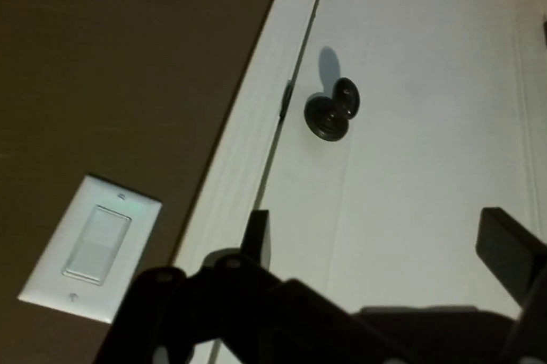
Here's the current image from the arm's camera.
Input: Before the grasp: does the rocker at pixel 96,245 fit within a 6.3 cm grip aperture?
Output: yep
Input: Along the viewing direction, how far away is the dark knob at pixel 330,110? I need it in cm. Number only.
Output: 52.6
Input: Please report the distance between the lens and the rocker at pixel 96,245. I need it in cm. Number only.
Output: 35.3
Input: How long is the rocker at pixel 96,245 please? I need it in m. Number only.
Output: 0.064
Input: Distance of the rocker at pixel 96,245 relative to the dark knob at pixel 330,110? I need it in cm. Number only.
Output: 32.1
